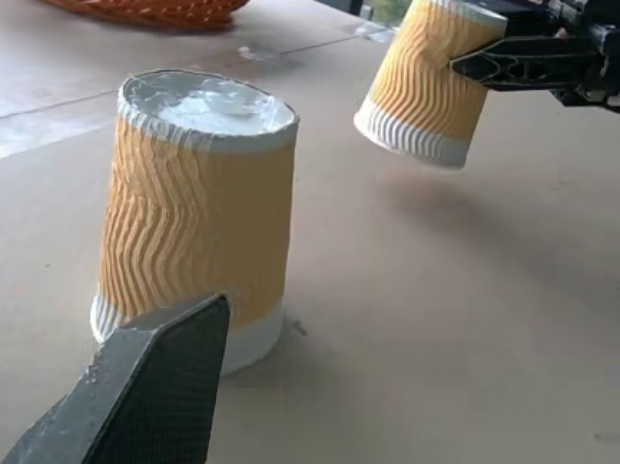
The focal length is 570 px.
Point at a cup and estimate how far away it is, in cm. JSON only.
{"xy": [205, 143], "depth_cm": 15.1}
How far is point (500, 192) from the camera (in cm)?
37.9
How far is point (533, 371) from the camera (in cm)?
23.2
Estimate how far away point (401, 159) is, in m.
0.38
